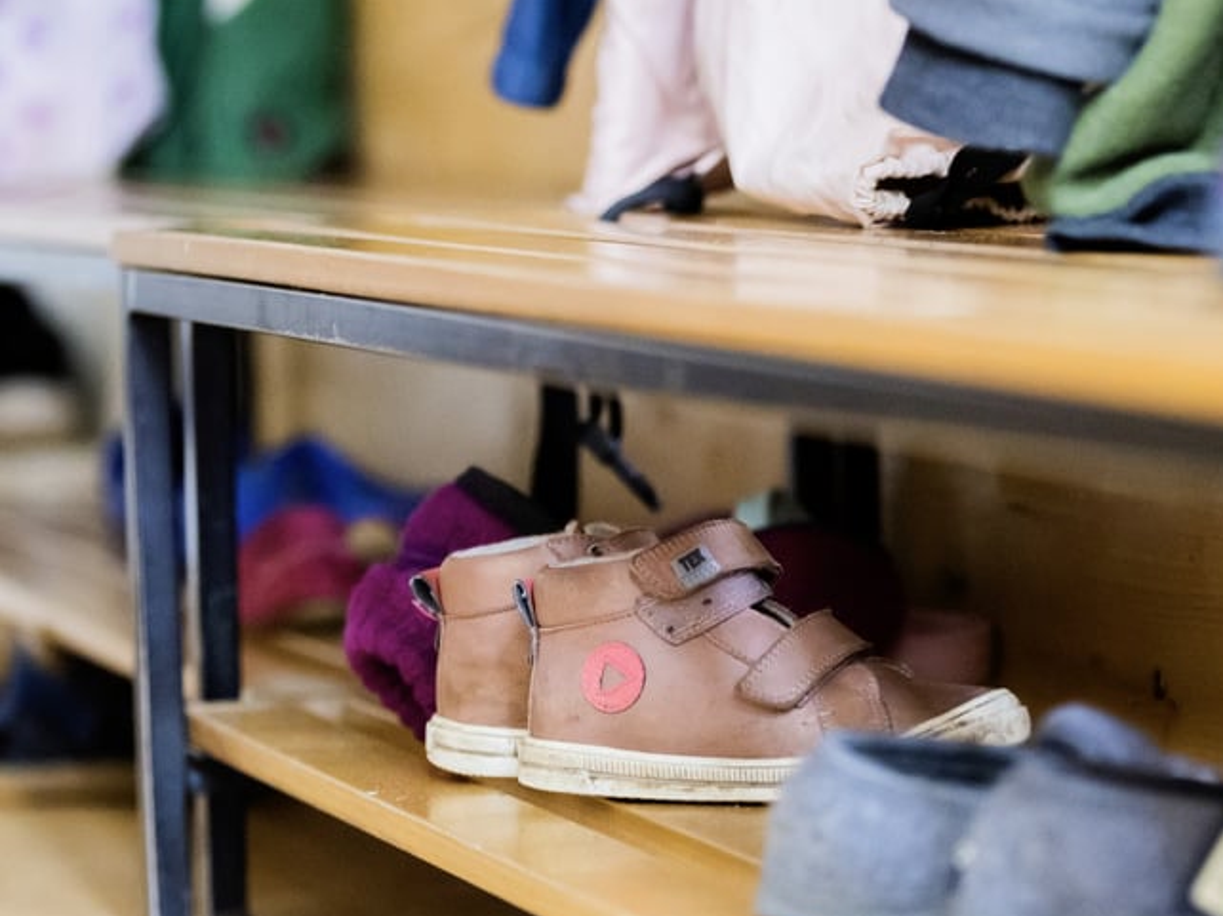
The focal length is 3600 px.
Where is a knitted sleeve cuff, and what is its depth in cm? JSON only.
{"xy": [980, 99], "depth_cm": 109.7}
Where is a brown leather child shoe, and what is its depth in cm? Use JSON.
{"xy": [711, 677], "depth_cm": 119.8}
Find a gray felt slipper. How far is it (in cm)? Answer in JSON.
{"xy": [1212, 869], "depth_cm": 97.7}
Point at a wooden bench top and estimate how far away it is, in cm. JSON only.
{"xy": [961, 324], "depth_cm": 88.8}
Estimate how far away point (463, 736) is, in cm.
124.1
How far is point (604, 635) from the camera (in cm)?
120.2
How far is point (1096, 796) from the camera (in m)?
0.98
